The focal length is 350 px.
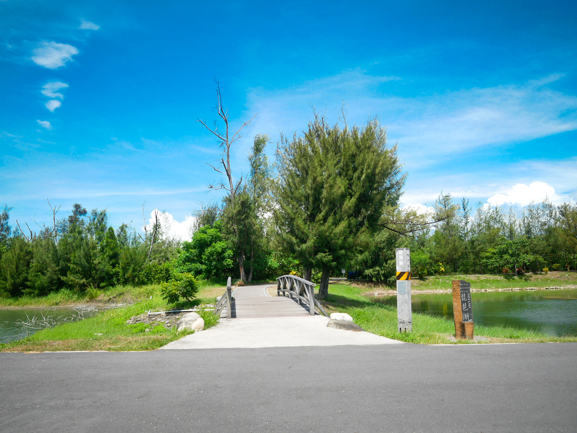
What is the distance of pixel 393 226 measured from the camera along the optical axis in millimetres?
24219

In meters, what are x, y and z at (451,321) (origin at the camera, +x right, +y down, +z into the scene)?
(7.74, 4.98, 16.81)

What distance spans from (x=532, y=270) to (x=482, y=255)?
630cm

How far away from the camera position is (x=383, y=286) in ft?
114

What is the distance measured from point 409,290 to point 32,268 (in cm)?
2917

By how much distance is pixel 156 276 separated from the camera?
26250 millimetres

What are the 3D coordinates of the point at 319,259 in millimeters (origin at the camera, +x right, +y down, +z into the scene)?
(1454, 1978, 16484)

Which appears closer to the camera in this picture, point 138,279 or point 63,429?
point 63,429

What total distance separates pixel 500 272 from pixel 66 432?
50.5 metres

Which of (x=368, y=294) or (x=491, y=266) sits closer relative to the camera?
(x=368, y=294)

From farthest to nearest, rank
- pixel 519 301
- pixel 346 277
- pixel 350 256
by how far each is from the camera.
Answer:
1. pixel 346 277
2. pixel 519 301
3. pixel 350 256

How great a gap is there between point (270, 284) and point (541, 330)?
17688 mm

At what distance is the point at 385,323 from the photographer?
1433cm

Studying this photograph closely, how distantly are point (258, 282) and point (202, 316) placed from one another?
62.8 ft

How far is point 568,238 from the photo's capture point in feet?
147

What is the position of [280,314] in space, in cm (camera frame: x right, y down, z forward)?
(-26, 338, 1225)

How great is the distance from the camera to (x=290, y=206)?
17641mm

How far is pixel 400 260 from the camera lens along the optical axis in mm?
9406

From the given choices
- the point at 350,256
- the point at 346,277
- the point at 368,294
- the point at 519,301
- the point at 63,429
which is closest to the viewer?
the point at 63,429

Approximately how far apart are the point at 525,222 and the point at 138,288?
2311 inches

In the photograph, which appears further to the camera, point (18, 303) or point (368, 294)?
point (368, 294)

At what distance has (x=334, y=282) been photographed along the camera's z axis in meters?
36.1

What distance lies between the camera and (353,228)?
57.4 ft
